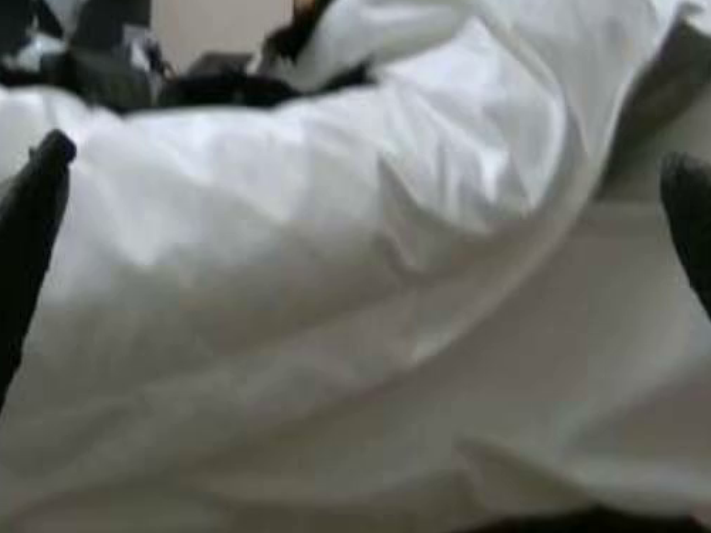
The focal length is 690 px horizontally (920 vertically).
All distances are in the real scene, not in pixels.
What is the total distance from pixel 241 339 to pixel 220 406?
0.027 m

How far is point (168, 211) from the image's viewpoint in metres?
0.333

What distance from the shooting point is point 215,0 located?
8.160 feet

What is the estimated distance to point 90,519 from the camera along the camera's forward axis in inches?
13.49

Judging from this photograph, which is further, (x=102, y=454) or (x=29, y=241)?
(x=102, y=454)

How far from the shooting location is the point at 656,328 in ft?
1.834

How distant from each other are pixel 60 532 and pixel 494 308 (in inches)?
10.49

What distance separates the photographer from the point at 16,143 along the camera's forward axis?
320mm

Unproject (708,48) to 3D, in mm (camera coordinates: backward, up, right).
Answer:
(-682, 160, 343)

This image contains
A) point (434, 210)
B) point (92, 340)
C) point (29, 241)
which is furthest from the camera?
point (434, 210)

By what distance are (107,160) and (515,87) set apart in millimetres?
297

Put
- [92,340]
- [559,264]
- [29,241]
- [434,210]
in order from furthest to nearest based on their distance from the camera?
[559,264] → [434,210] → [92,340] → [29,241]

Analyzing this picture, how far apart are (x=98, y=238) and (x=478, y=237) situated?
229 millimetres

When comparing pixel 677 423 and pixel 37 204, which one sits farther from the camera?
pixel 677 423

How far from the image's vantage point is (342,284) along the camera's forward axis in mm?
381

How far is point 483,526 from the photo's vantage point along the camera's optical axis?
1.649ft

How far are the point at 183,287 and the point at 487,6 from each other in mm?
332

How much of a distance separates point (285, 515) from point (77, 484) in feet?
0.395

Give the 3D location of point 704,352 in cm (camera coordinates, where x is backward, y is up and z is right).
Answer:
(-58.0, -5.0, 28.0)

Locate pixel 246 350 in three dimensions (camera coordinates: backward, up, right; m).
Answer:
(-0.356, -0.032, -0.056)

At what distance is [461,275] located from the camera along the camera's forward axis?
0.433 m

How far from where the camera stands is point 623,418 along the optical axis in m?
0.533

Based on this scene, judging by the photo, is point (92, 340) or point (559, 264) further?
point (559, 264)
